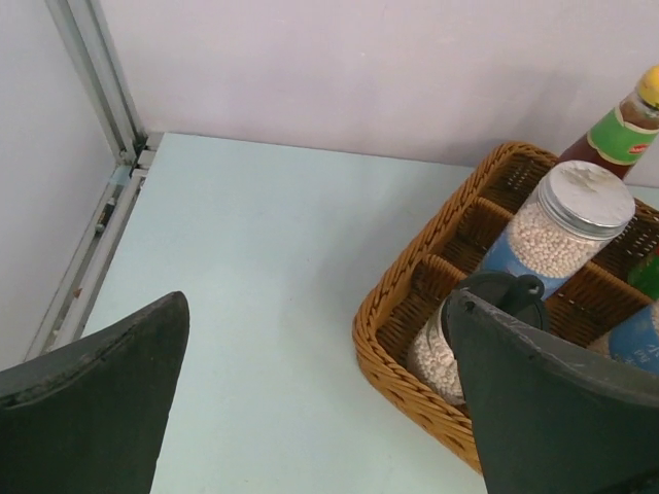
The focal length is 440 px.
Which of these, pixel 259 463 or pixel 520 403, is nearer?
pixel 520 403

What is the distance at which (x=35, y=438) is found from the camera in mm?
69

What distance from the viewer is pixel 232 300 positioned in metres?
0.40

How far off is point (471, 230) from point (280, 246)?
0.18 metres

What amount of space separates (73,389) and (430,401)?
0.26 meters

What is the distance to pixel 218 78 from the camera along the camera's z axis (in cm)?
45.0

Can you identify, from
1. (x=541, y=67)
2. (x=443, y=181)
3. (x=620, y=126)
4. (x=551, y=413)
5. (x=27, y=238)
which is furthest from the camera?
(x=443, y=181)

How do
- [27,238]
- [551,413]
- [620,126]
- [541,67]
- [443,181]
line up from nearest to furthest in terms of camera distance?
[551,413] → [620,126] → [27,238] → [541,67] → [443,181]

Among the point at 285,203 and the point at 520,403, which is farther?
the point at 285,203

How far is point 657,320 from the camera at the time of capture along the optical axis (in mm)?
300

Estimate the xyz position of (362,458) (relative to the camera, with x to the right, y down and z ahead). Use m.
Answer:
(0.025, 0.159, 0.331)

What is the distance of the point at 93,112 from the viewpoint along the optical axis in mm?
455

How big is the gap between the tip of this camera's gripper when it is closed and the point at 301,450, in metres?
0.23

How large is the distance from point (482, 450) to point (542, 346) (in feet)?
0.14

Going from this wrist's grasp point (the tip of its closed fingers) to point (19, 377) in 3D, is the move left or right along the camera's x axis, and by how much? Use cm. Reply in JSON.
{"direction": "left", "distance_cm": 5.2}

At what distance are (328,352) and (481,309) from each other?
0.875 feet

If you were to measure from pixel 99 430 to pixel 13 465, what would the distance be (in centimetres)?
2.5

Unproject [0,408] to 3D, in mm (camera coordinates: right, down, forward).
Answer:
(-46, 23, 61)

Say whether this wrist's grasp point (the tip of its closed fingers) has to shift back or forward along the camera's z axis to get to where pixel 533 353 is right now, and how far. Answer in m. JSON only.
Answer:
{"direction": "back", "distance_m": 0.057}

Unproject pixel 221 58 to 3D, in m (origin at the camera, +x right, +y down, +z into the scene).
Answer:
(-0.106, -0.185, 0.431)

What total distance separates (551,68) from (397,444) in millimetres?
362

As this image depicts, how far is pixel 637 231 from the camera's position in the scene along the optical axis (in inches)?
16.72

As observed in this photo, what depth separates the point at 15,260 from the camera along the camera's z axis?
14.41 inches

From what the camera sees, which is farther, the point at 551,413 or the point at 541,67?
the point at 541,67

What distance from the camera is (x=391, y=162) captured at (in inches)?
19.89

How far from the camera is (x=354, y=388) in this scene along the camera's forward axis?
360 millimetres

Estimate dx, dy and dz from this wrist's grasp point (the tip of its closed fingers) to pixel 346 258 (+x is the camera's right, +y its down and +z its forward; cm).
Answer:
(2.0, -0.7, 28.0)
